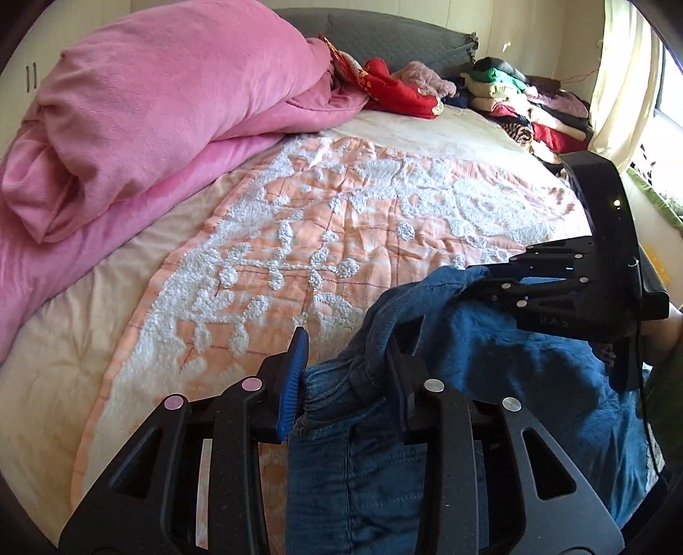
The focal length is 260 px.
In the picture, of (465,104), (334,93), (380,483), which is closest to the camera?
(380,483)

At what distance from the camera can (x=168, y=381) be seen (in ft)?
0.503

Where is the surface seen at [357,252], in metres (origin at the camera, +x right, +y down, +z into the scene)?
(0.016, -0.020, 0.251)

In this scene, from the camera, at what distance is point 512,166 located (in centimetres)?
58.2

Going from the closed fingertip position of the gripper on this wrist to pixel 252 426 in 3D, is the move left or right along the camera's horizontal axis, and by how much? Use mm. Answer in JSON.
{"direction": "left", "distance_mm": 25}

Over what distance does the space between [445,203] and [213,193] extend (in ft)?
1.090

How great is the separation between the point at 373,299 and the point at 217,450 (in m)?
0.180

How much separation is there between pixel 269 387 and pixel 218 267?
17.8cm

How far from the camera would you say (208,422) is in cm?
6.3

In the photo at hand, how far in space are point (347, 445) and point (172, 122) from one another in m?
0.271

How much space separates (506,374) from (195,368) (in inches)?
8.98

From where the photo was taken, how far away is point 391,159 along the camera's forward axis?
39.9 cm

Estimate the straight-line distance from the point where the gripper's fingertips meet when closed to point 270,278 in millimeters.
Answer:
114

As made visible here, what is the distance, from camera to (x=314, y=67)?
1.472ft

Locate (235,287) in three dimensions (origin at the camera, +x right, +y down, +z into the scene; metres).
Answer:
(-0.091, 0.012, 0.214)

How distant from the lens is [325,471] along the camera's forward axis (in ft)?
0.381

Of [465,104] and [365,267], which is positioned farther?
[465,104]

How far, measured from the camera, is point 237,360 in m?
0.174

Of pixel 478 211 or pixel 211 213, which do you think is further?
pixel 478 211

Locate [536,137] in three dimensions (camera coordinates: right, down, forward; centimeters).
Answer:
(120.2, -83.3, 111.8)

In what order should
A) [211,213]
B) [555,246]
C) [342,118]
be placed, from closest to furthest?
[555,246], [211,213], [342,118]

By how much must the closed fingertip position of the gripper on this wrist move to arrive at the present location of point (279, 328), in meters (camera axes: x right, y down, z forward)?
(-0.046, 0.007, 0.063)

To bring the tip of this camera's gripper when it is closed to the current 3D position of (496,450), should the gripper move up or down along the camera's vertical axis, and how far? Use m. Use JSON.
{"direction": "down", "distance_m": 0.017}

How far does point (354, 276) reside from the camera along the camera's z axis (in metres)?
0.231

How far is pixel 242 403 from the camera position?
0.068 metres

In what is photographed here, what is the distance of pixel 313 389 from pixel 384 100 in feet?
3.030

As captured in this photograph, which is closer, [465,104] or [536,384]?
[536,384]
